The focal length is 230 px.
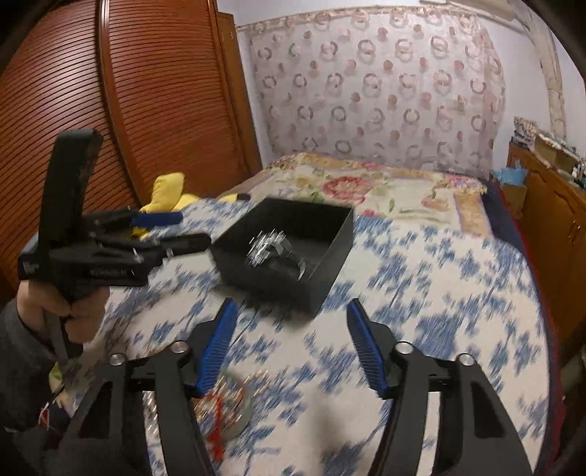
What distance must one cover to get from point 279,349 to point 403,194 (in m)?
1.00

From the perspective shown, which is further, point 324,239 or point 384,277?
point 324,239

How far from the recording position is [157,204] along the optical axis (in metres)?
0.61

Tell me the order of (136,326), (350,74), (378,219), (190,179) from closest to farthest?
(136,326)
(378,219)
(190,179)
(350,74)

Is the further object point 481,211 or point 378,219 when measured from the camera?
point 481,211

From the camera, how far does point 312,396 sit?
6.05 inches

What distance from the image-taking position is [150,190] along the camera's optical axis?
815 millimetres

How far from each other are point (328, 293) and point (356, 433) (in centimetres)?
14.7

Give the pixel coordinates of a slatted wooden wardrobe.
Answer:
(110, 110)

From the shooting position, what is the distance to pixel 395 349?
7.2 cm

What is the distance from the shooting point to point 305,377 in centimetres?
16.9

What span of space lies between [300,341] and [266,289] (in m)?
0.06

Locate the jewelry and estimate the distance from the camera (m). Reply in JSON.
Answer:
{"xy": [271, 249], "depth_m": 0.302}

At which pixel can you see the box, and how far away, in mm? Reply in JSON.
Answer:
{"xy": [330, 253], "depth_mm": 212}

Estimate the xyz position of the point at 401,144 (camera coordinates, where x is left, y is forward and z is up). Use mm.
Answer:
(-959, 1659, 902)

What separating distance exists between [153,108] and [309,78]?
1.49 meters

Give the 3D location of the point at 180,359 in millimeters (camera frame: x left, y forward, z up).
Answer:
(39, 66, -40)

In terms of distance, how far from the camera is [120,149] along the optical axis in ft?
2.15

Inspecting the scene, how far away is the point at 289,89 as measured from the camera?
175.1cm

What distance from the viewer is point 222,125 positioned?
3.663 ft
